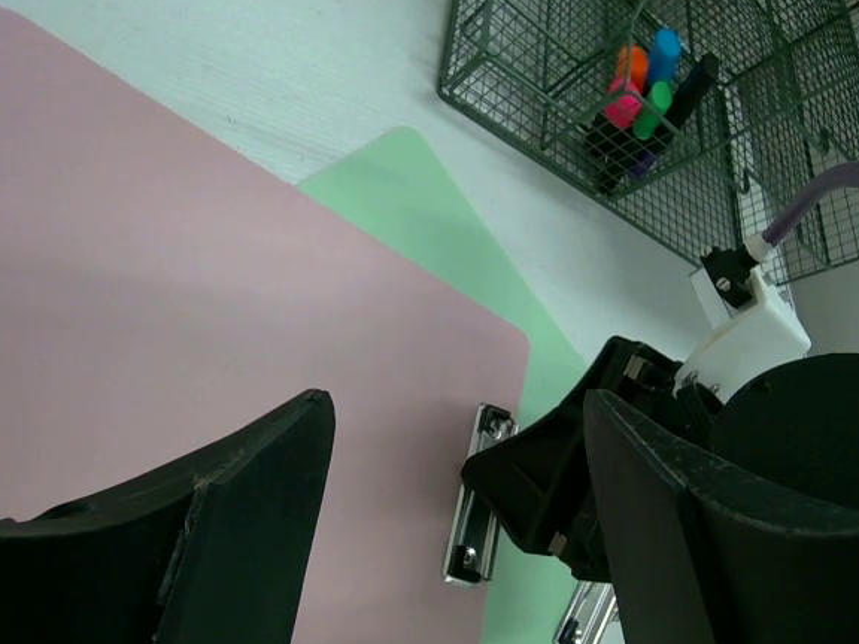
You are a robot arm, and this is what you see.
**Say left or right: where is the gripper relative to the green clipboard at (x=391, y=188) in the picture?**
right

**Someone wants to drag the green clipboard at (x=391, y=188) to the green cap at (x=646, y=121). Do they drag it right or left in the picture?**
right

